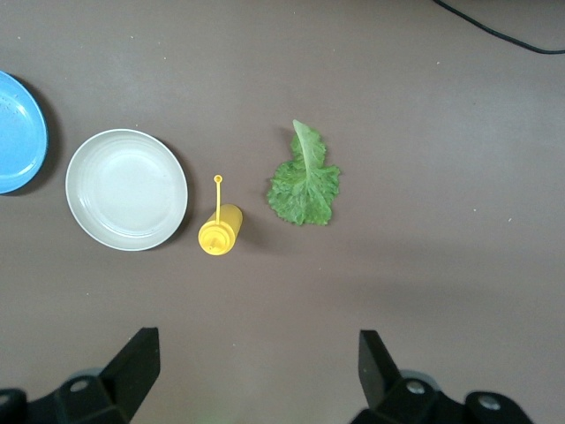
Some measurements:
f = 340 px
Measure pixel (160, 130) to pixel (59, 188), straight line. I need it in cm. No need to be exact.
about 20 cm
So how far away from us is pixel (109, 370) in this picture, in cm? No need to be exact.
about 12 cm
How far is pixel (266, 100) from me, looking through this camera, in cm? No need to be exact.
about 55 cm
Where along the depth axis is pixel (59, 188), counting from the camera, in cm? No need to be exact.
about 57 cm
Are the camera and pixel (546, 242) separated by more than 100 cm? Write 1 for yes and 0 for no.
0
